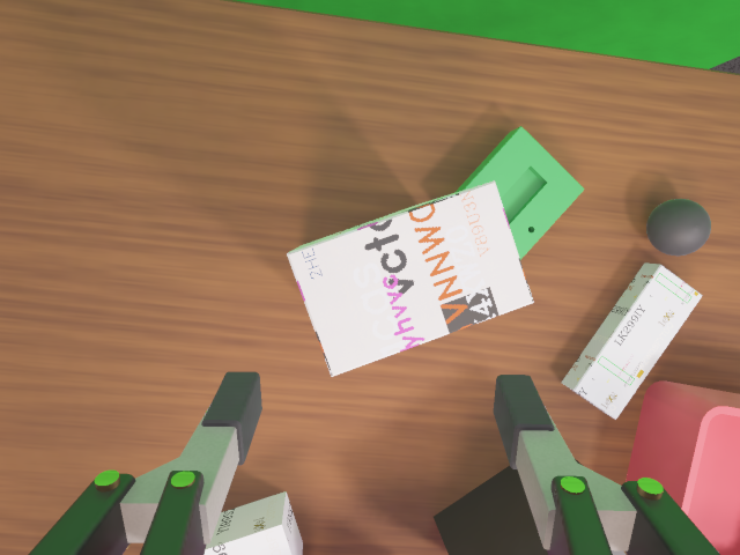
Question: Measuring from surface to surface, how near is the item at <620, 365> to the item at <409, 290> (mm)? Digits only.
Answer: 120

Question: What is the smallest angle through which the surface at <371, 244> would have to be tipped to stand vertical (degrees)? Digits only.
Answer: 90

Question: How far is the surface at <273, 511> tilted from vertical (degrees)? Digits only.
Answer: 0

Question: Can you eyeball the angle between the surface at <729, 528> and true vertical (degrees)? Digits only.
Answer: 90

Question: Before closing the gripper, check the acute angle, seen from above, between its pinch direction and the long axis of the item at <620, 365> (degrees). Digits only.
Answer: 56

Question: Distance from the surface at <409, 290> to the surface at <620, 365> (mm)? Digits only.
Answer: 243

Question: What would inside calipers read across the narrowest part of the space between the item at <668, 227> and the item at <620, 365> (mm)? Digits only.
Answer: 8

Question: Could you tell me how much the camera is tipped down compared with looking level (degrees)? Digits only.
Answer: 83

